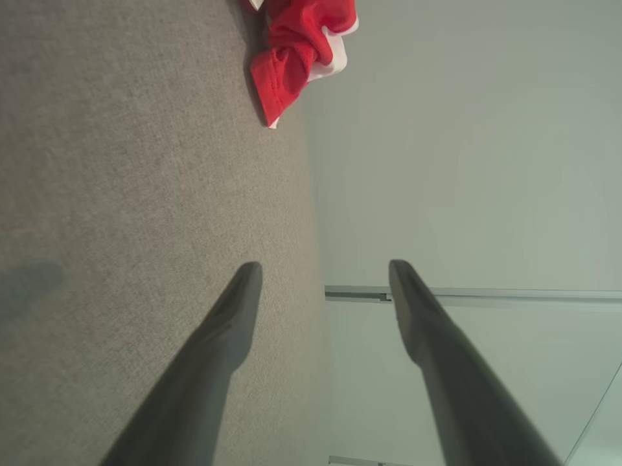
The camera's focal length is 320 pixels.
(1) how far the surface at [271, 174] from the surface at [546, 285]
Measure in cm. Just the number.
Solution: 90.1
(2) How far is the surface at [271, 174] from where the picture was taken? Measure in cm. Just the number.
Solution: 28.5
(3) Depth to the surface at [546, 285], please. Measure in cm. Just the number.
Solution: 83.1
